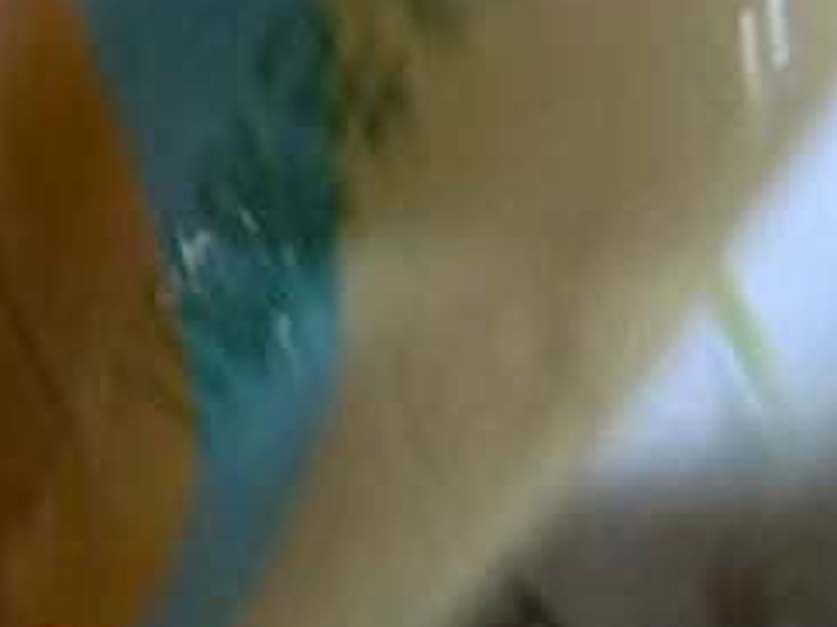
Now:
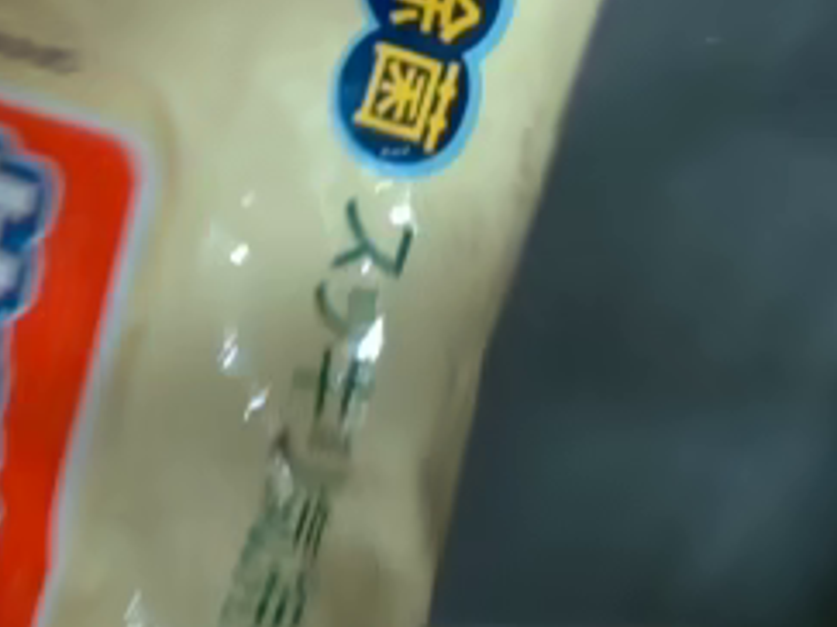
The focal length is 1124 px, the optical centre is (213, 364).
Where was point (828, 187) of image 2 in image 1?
out of view
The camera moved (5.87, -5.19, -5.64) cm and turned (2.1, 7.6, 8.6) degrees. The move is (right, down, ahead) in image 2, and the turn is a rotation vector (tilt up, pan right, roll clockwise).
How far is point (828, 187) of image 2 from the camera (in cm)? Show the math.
Match in image 1: out of view, so can't triangulate
Depth ~ 13.1 cm
